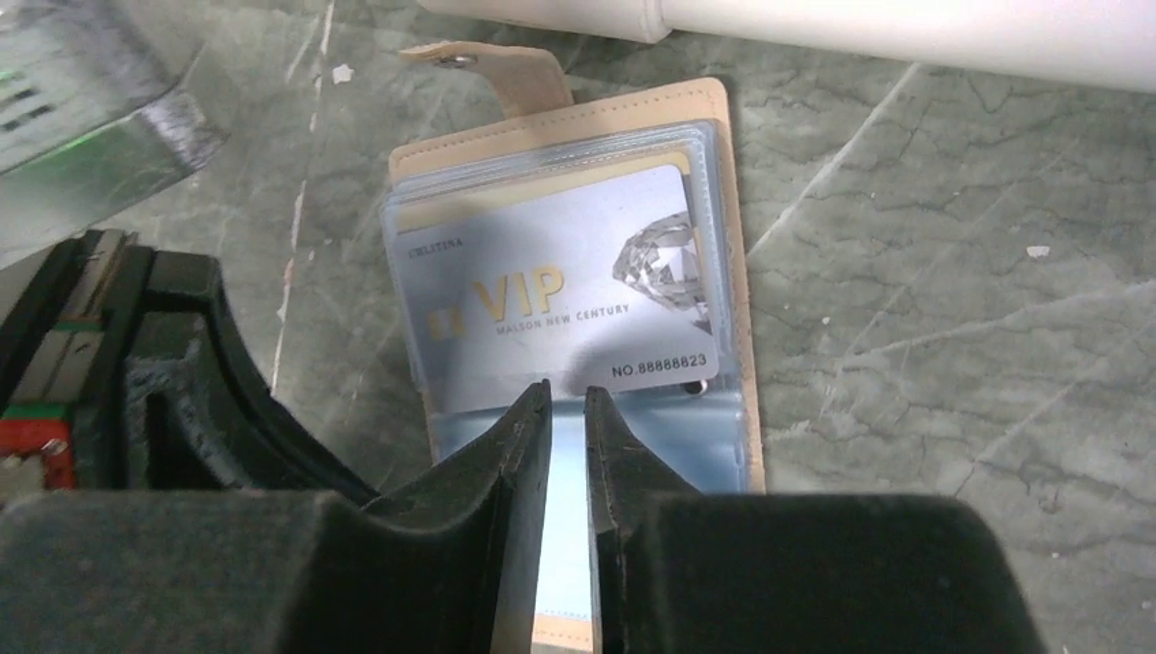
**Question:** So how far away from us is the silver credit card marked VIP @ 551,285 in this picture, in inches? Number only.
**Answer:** 6.2

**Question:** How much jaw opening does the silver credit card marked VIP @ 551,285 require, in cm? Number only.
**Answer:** 5.4

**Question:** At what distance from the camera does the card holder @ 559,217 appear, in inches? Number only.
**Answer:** 6.1

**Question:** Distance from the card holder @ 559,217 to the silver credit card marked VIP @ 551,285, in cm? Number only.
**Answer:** 1.8

